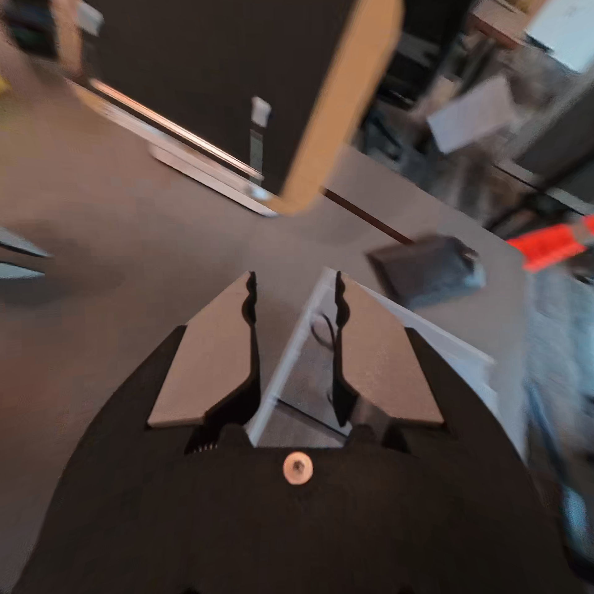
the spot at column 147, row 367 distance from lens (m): 0.076
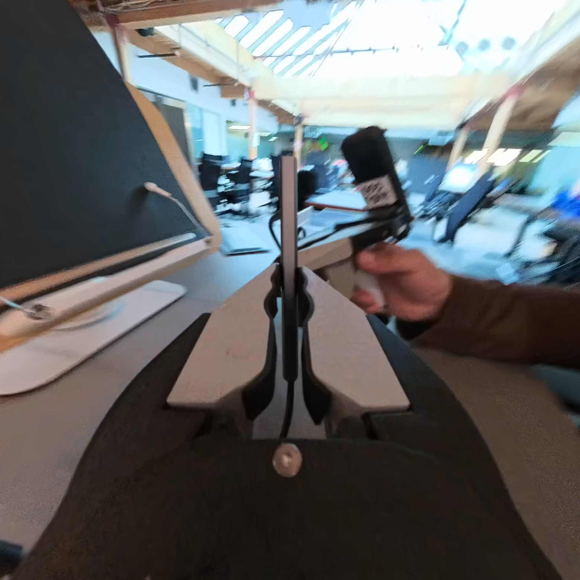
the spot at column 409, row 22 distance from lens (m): 4.089
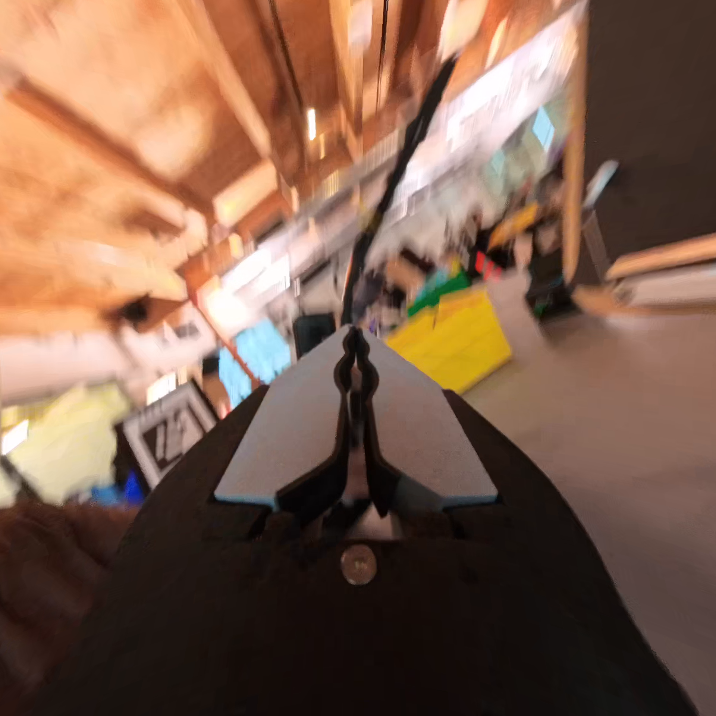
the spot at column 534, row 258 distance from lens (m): 0.496
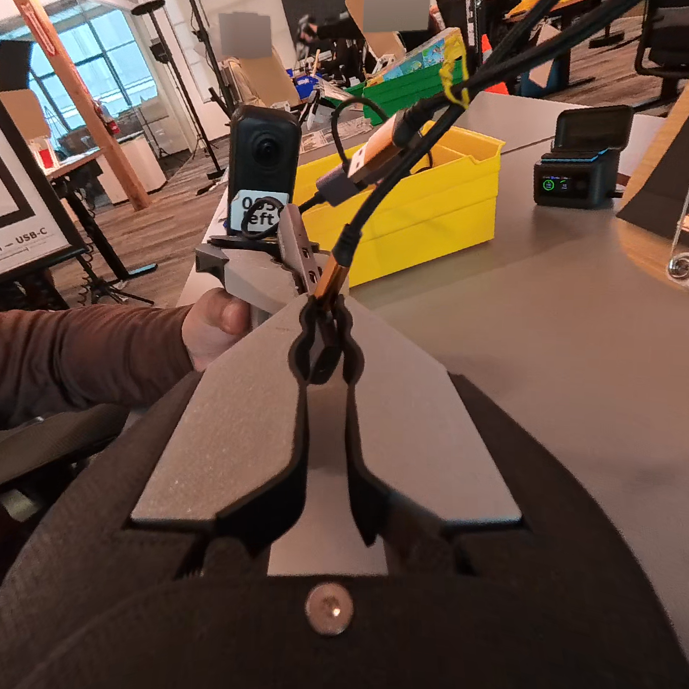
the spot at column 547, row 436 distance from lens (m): 0.252
